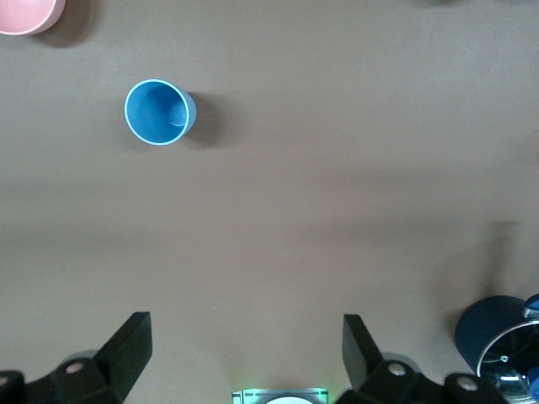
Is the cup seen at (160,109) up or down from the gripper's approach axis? For pointing at the cup seen at (160,109), the required vertical shift in the gripper frame is up.
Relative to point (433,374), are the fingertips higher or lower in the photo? The fingertips are higher in the photo.
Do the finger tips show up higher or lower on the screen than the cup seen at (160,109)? The finger tips are lower in the image.
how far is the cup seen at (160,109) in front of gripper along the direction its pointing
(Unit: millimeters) Approximately 346 mm.
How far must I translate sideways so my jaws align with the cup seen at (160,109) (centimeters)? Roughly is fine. 15 cm left to line up with the cup seen at (160,109).
